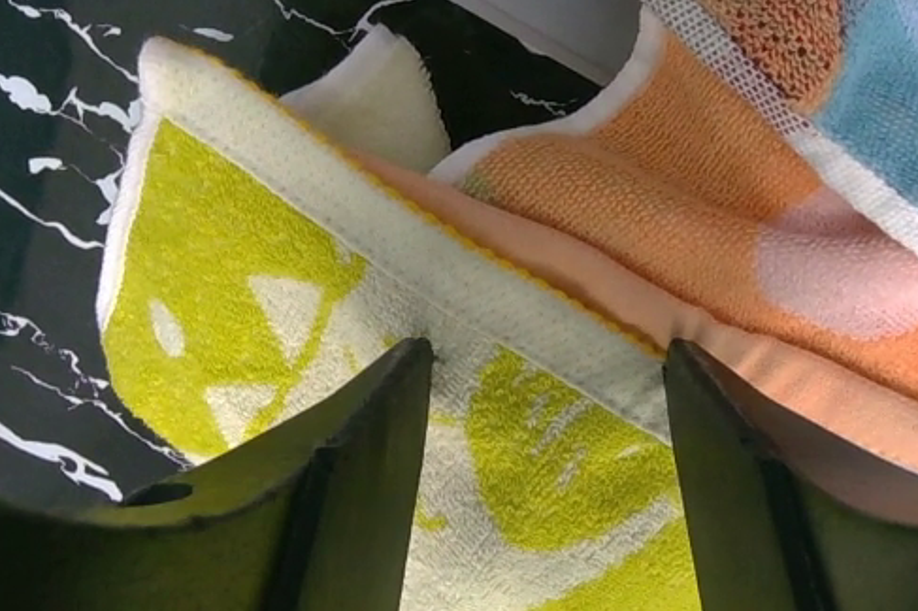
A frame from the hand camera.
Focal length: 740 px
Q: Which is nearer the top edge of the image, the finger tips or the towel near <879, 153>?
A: The towel near <879, 153>.
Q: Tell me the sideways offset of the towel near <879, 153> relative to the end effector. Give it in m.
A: Right 0.058 m.
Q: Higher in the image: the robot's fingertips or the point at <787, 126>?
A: The point at <787, 126>.
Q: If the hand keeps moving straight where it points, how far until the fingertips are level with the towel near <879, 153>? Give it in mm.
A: 15 mm.
